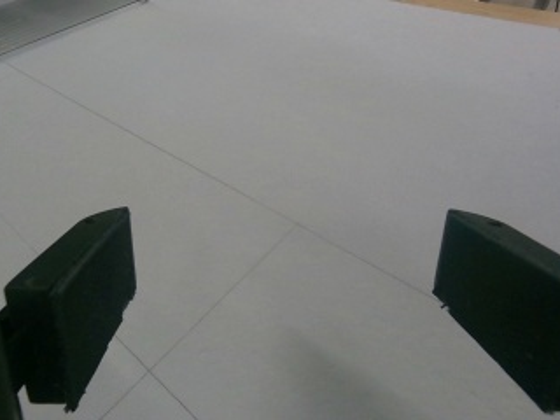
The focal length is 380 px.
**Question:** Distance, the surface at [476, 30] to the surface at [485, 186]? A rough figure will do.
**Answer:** I'd say 20 cm.

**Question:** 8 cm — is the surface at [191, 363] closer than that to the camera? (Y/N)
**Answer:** N

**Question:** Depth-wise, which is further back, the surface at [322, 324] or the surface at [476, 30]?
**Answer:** The surface at [476, 30] is deeper.

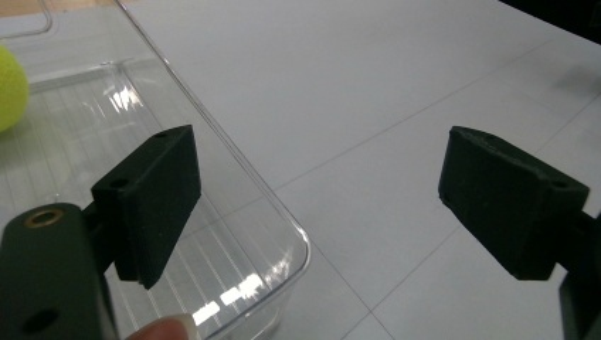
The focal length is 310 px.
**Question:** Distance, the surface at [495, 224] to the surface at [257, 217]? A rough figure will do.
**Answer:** I'd say 13 cm.

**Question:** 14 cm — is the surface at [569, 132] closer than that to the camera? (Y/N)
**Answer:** N

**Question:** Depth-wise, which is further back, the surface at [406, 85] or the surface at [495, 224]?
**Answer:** The surface at [406, 85] is deeper.

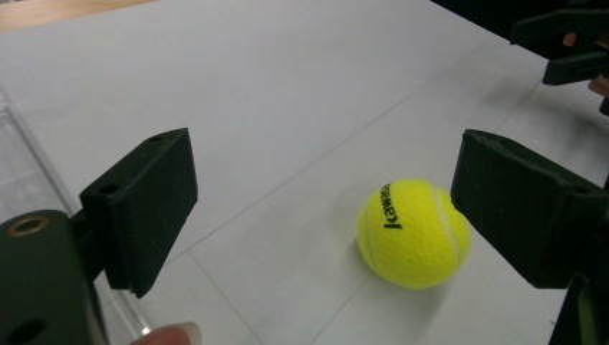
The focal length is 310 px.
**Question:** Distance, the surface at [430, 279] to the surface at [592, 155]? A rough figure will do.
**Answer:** I'd say 31 cm.

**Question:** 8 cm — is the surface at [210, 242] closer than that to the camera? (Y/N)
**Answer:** N

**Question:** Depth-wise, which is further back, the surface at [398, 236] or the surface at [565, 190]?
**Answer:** The surface at [398, 236] is deeper.

